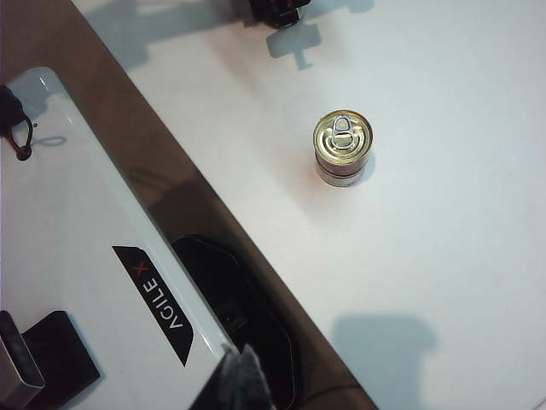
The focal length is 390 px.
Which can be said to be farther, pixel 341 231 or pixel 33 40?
pixel 33 40

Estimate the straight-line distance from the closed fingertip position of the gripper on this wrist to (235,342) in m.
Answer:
0.963

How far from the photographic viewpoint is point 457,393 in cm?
35.9

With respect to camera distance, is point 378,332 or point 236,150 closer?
point 378,332

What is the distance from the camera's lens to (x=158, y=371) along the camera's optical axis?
39.3 cm

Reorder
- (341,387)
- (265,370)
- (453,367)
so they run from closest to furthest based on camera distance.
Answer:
1. (453,367)
2. (265,370)
3. (341,387)

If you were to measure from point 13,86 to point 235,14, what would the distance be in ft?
0.976

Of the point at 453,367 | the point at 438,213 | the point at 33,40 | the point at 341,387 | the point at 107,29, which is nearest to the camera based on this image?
the point at 453,367

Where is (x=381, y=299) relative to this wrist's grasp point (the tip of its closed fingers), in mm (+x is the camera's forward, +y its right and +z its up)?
(290, 112, -58)

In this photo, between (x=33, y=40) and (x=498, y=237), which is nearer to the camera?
(x=498, y=237)

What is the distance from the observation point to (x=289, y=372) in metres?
0.980

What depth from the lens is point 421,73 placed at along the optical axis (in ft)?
1.437

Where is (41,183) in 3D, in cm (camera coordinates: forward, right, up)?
(45.9, -27.9, 2.4)

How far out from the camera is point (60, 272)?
43.1 cm

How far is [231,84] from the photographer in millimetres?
462

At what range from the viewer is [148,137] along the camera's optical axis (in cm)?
132.0

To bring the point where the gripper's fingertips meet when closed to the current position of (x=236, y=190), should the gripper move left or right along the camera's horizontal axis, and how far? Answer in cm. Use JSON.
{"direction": "left", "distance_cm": 3.7}

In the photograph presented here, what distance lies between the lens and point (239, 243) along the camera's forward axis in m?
1.178

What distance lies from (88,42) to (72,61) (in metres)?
0.090

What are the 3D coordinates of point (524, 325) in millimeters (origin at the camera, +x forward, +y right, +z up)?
(366, 231, -115)

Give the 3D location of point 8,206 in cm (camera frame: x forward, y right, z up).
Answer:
(45.7, -31.6, -0.3)

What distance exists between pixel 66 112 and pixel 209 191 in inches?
8.34

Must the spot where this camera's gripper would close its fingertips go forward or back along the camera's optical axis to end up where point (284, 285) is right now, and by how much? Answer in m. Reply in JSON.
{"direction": "forward", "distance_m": 0.312}

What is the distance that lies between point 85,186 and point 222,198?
6.43 inches

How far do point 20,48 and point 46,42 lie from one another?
111 mm

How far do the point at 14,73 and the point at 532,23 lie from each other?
1.643m

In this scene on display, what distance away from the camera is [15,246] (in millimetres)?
444
